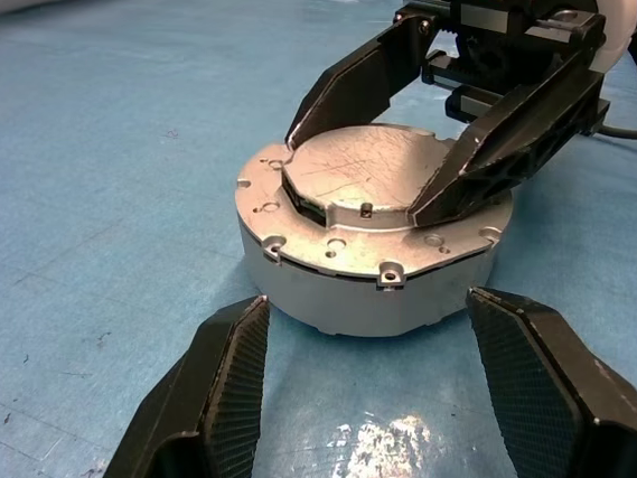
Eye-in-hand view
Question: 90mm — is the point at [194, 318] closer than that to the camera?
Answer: no

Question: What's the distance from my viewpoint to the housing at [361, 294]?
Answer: 122mm

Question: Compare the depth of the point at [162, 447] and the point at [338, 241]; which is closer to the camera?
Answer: the point at [162, 447]

